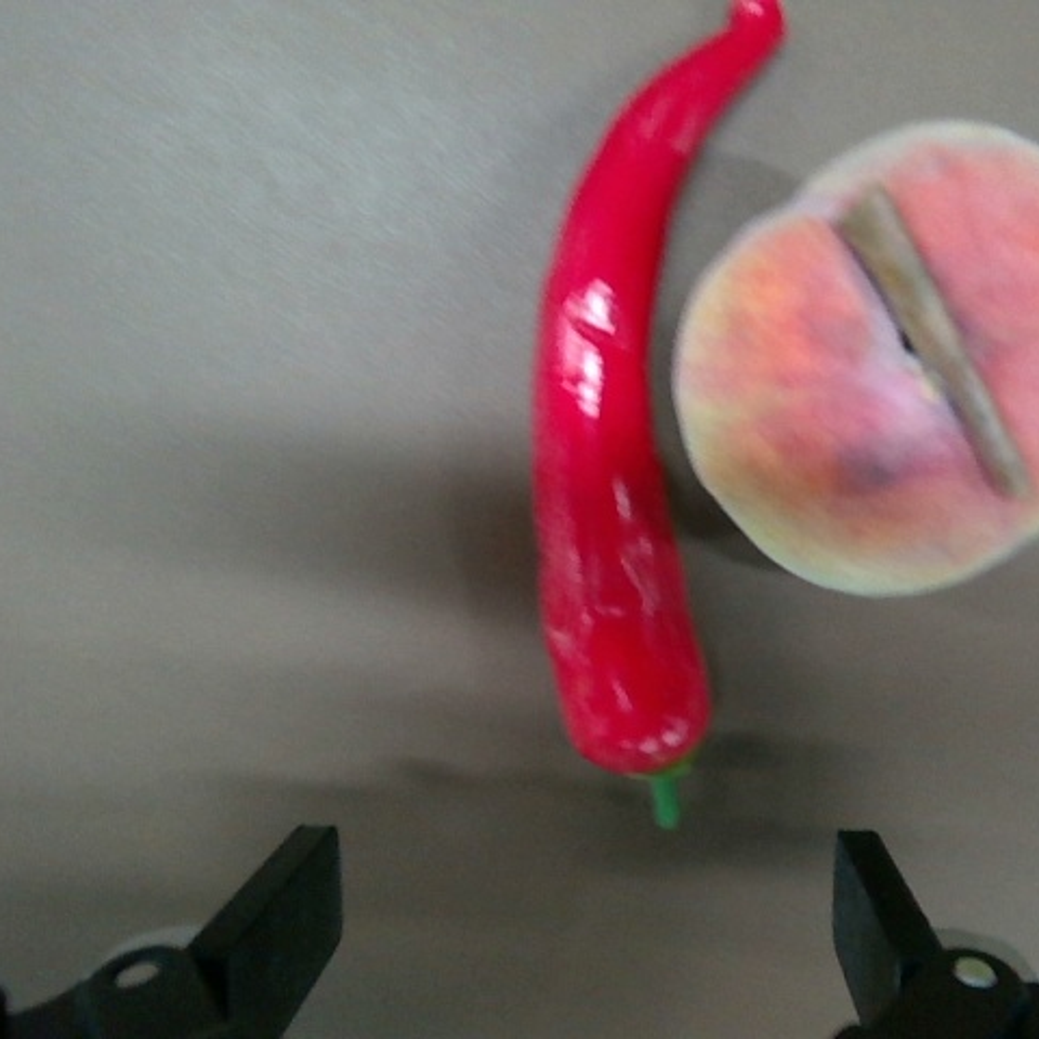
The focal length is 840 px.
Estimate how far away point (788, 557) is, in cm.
14.0
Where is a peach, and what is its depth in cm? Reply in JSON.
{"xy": [879, 477], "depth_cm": 12.7}
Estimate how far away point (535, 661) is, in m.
0.185
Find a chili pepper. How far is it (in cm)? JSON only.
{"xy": [615, 611], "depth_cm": 16.1}
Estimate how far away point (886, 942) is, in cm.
11.6
